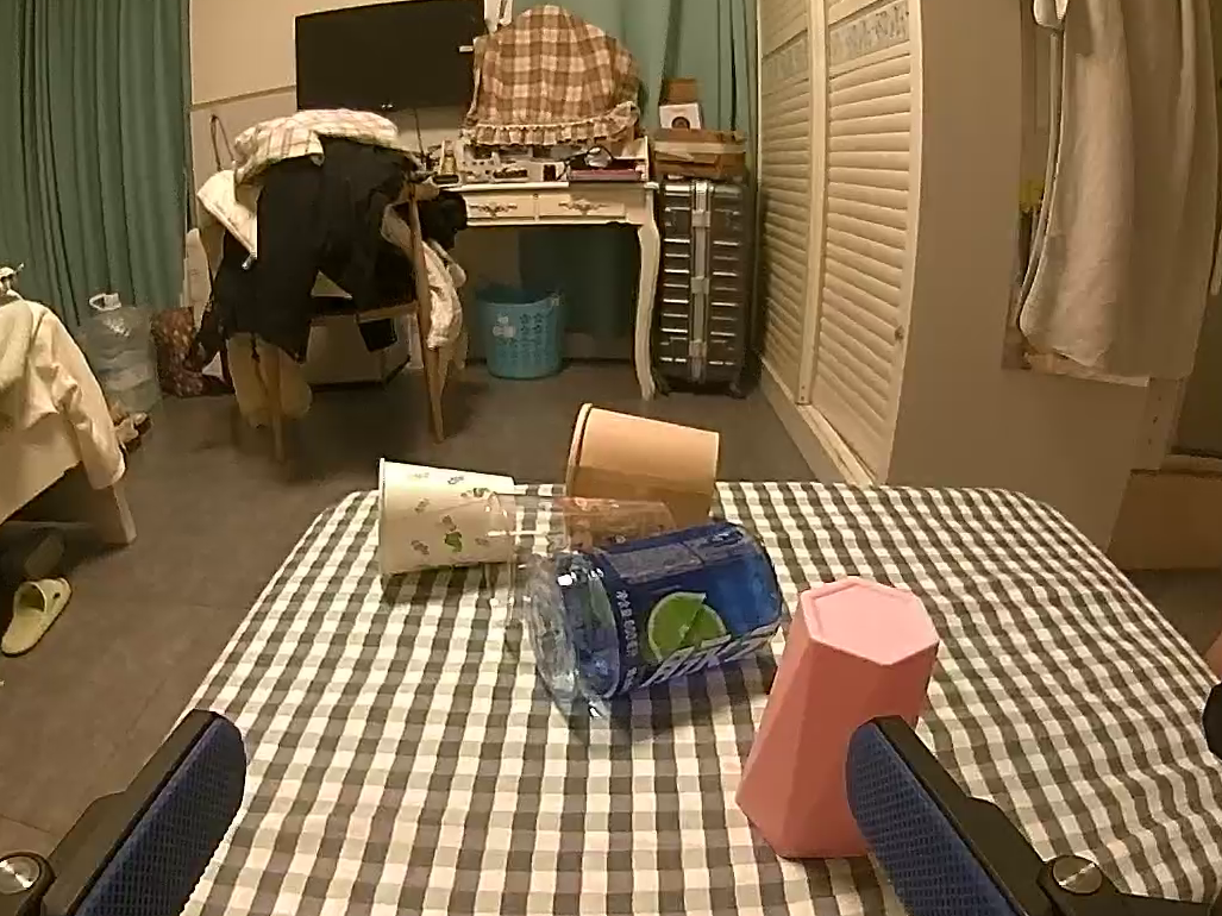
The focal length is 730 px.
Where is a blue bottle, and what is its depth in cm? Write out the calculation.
Location: (666, 607)
Edges: (531, 639), (774, 575)
Size in pixels = sqrt((774 - 531)^2 + (639 - 575)^2) = 251 px
Physical size: about 12.0 cm
Depth = focal length * physical size / size in pixels = 730 * 12.0 / 251 = 34.9 cm
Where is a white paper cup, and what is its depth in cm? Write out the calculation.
Location: (436, 515)
Edges: (378, 516), (512, 519)
Size in pixels = sqrt((512 - 378)^2 + (519 - 516)^2) = 134 px
Physical size: about 7.8 cm
Depth = focal length * physical size / size in pixels = 730 * 7.8 / 134 = 42.5 cm
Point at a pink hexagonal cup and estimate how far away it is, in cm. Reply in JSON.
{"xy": [858, 654], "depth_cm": 21.5}
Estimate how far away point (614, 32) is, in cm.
222.1
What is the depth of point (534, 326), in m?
2.51
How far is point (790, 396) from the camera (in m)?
2.06
